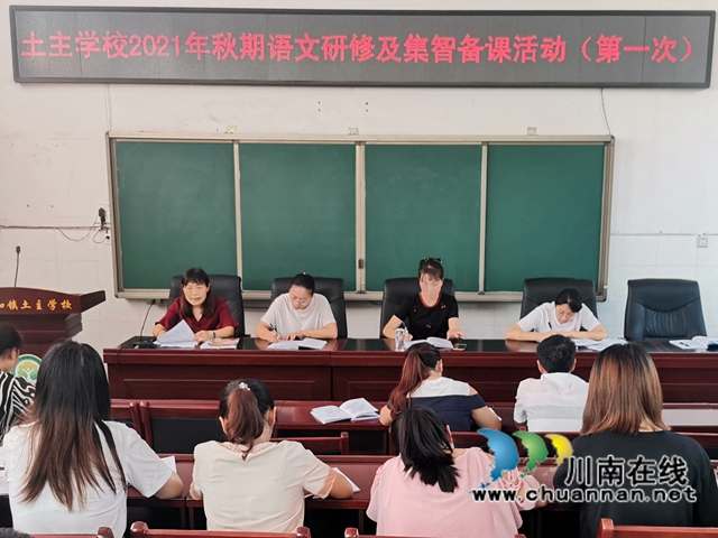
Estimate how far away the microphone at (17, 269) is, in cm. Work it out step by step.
Edge pixels: (18, 245), (15, 287)
Real span across the line of sight ≈ 29.1 cm
Span in the image = sqrt((18 - 15)^2 + (287 - 245)^2) = 42 px
Focal length ≈ 540 px
Depth = focal length * real span / span in the image = 540 * 29.1 / 42 = 374.1 cm
